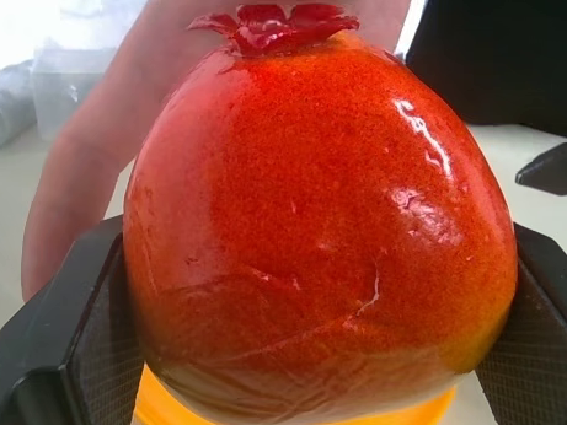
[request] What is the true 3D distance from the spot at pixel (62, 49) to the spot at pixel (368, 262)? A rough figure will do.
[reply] 18in.
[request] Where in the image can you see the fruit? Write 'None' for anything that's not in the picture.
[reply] (319, 232)
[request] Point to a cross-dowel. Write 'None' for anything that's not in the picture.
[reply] None
